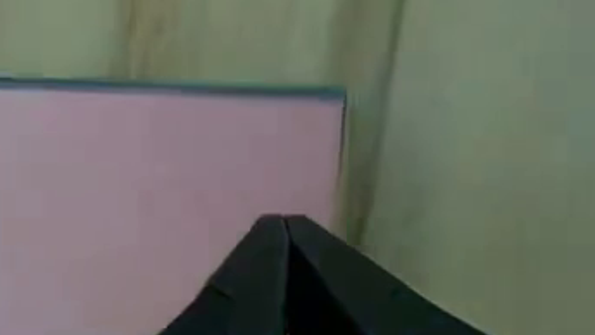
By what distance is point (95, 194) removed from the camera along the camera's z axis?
17.5 centimetres

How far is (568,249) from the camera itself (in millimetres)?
152

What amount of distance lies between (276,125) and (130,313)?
2.91 inches

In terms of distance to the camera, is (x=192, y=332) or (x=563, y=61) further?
(x=563, y=61)

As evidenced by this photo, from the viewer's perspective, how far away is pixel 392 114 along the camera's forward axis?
163 millimetres

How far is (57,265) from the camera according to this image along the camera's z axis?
0.580ft

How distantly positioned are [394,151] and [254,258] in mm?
87

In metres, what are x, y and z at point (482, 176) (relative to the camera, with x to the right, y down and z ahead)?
(0.049, 0.002, 0.157)

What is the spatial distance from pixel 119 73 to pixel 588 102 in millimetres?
139

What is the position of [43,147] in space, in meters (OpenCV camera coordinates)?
(-0.085, -0.007, 0.180)

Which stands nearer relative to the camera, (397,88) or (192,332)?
(192,332)

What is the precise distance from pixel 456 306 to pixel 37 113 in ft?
0.472

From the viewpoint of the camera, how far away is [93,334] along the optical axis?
173mm

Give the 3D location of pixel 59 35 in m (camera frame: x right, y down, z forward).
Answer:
(-0.084, -0.047, 0.188)

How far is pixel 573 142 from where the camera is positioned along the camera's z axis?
153mm

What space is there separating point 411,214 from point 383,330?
0.097m

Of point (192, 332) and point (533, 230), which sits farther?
point (533, 230)

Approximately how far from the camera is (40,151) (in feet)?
0.590

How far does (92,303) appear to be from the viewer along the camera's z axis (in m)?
0.173

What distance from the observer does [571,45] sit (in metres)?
0.154

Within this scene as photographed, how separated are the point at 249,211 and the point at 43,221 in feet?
0.236
